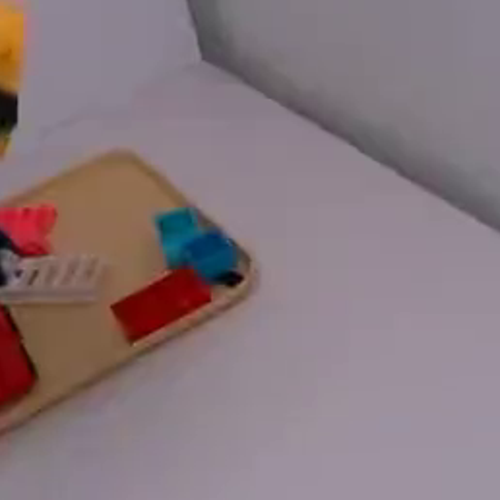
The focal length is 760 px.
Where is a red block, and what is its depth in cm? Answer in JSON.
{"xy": [179, 293], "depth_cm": 54.2}
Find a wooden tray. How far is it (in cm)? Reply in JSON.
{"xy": [105, 200], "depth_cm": 69.4}
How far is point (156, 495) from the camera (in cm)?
43.7
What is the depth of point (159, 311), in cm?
53.5
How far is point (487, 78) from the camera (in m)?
0.524
